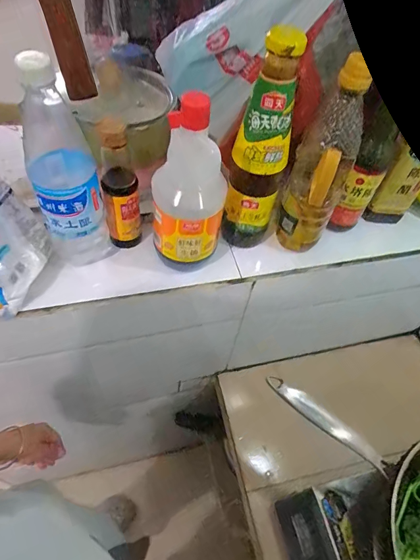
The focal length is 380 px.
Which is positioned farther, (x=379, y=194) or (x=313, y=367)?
(x=313, y=367)

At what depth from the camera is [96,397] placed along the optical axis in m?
0.732

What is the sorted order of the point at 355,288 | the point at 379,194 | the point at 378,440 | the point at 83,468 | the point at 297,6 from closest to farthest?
1. the point at 297,6
2. the point at 379,194
3. the point at 355,288
4. the point at 378,440
5. the point at 83,468

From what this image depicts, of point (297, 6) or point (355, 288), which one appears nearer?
point (297, 6)

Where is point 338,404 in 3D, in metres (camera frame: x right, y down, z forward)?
(0.283, 0.275, 0.828)

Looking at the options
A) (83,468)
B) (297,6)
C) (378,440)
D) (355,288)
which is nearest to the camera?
(297,6)

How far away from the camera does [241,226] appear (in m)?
0.514

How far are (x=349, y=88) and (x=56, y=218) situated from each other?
1.130 ft

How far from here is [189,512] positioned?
120.4 cm

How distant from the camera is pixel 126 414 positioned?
845 mm

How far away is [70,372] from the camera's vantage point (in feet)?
2.049

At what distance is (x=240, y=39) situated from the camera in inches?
17.60

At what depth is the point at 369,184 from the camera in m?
0.502

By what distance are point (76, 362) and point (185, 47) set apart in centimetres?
48.1

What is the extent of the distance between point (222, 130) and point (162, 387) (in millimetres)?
513

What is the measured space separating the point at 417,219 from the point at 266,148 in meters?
0.329

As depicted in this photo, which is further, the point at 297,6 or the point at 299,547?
the point at 299,547

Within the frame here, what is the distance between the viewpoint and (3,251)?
0.431 m

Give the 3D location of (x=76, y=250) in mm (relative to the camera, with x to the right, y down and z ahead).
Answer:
(-167, -37, 471)

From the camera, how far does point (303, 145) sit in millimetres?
456

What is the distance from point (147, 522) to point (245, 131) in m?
1.362

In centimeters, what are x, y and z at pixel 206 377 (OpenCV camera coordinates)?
(-0.8, 20.5, 79.3)
